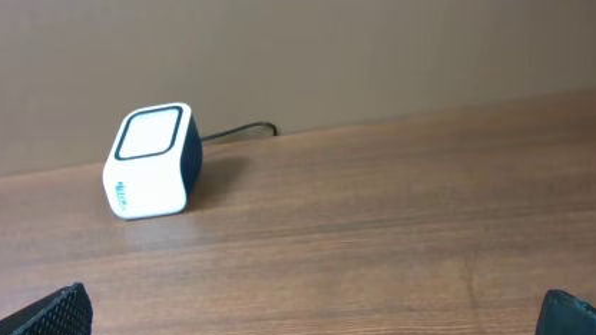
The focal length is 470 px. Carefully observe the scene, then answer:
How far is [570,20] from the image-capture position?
1.738ft

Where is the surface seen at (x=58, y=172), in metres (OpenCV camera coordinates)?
(-0.353, 0.007, 0.696)

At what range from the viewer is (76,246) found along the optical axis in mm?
502

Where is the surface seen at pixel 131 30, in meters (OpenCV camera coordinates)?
(-0.214, -0.176, 0.592)

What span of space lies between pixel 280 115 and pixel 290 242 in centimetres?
24.7

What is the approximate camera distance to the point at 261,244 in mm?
436

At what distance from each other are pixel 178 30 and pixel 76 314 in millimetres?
544

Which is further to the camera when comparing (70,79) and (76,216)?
(70,79)

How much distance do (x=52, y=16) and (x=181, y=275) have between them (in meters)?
0.397

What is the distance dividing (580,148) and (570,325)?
0.444 m

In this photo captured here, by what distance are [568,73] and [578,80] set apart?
1.8 cm

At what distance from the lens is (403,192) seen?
0.458m

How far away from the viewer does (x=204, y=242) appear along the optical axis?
1.503ft

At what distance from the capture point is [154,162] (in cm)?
50.0

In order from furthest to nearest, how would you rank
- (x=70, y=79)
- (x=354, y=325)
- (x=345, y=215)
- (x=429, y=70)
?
(x=70, y=79) > (x=429, y=70) > (x=345, y=215) > (x=354, y=325)

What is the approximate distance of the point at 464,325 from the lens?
307 millimetres

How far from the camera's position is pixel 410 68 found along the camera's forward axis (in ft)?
1.900

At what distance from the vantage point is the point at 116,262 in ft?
1.507

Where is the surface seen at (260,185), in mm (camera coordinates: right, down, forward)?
(-42, 20, 532)

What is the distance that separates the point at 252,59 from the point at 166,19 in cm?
11.8

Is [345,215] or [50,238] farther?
[50,238]

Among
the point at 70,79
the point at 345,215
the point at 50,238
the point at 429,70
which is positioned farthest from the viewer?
the point at 70,79

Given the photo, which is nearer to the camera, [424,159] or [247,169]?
[424,159]
